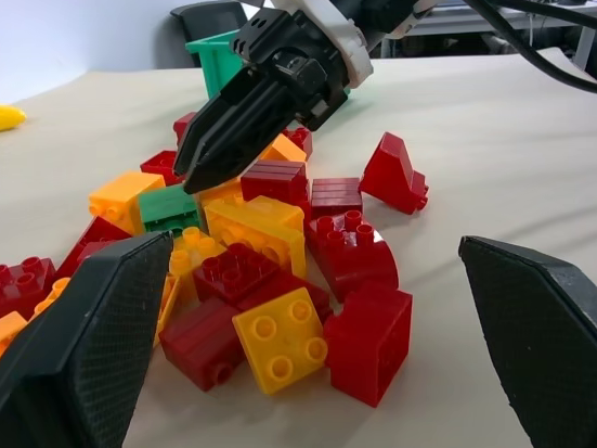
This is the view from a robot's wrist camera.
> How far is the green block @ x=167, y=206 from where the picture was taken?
From the viewpoint of this photo, the green block @ x=167, y=206 is 254 millimetres away.
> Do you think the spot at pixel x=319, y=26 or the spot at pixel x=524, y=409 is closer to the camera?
Between the spot at pixel x=319, y=26 and the spot at pixel x=524, y=409, the one that comes first in depth is the spot at pixel x=524, y=409.
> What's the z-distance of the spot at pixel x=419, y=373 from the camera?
The depth of the spot at pixel x=419, y=373 is 185 millimetres.
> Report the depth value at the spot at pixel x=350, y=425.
The distance from the camera to the spot at pixel x=350, y=425 comes out to 166 millimetres.
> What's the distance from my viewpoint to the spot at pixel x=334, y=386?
The spot at pixel x=334, y=386 sits 179 millimetres from the camera.
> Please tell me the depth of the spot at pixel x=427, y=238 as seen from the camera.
The spot at pixel x=427, y=238 appears at a camera distance of 270 millimetres.
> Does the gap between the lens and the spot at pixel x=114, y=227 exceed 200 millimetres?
yes
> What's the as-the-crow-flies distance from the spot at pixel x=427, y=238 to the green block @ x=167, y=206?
The actual distance between the spot at pixel x=427, y=238 and the green block @ x=167, y=206 is close to 161 millimetres.
